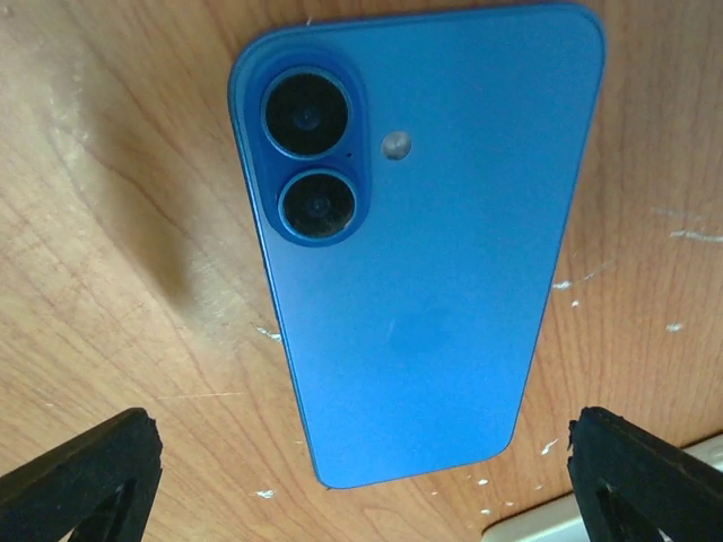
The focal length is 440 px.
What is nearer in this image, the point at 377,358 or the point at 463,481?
the point at 377,358

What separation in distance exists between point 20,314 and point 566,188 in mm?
128

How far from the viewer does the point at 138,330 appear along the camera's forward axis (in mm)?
110

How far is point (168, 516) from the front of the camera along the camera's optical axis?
0.533ft

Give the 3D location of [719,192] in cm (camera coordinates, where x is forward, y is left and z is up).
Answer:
(11.5, -9.5, 2.1)

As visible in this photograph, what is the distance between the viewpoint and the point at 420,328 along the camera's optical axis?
4.59 inches

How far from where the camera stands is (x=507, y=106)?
0.09 m

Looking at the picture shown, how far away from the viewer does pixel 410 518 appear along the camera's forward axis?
19.7cm

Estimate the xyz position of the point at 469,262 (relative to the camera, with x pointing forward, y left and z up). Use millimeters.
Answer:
(106, -27, 2)

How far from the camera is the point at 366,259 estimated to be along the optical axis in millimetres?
100

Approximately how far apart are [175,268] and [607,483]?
9.8 cm

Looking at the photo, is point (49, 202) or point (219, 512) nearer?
point (49, 202)

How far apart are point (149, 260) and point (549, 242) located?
0.09 m

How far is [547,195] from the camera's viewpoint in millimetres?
98

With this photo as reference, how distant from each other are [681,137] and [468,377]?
8.2 cm

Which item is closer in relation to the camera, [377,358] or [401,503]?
[377,358]

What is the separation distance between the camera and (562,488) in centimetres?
20.5

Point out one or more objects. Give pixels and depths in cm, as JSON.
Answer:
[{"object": "phone", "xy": [418, 260], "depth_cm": 10.3}]
